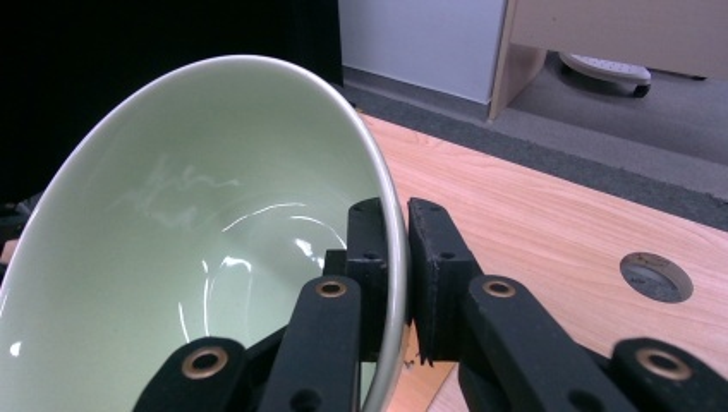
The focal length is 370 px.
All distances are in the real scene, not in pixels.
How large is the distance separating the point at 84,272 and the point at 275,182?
0.248 feet

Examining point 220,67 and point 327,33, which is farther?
point 327,33

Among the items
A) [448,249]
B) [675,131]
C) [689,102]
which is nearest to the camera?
[448,249]

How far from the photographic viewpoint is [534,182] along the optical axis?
0.391 meters

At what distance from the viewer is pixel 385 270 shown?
0.075m

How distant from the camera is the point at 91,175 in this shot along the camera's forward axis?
0.127 metres

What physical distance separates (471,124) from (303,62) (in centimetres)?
73.9

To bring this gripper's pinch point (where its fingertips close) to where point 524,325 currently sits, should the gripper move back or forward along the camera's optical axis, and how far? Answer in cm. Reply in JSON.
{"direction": "back", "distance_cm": 5.3}

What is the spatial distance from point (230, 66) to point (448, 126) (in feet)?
4.993

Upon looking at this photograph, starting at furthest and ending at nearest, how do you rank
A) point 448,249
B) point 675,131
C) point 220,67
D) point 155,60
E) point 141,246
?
1. point 675,131
2. point 155,60
3. point 141,246
4. point 220,67
5. point 448,249

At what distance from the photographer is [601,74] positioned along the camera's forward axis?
160.9cm

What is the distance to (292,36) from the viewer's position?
143.8 cm

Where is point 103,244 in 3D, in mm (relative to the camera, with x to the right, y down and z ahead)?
(-95, 14, 136)

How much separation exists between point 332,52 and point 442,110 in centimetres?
53.5

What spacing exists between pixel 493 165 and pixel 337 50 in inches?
48.80

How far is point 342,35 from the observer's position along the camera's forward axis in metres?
1.796

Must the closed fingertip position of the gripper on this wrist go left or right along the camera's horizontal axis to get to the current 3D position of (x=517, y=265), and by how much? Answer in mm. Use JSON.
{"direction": "right", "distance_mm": 124}

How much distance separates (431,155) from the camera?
438mm

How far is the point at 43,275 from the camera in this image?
0.387ft

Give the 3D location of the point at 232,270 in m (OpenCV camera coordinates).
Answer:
(-0.057, 0.028, 0.165)

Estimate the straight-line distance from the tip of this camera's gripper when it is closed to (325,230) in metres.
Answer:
0.053

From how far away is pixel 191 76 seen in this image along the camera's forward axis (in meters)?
0.120

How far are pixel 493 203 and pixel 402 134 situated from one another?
15.5 centimetres

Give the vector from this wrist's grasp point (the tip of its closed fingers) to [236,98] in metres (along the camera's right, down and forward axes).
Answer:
(-0.052, -0.045, 0.014)

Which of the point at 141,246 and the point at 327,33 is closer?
the point at 141,246

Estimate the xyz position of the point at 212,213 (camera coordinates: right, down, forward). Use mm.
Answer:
(-66, 3, 163)
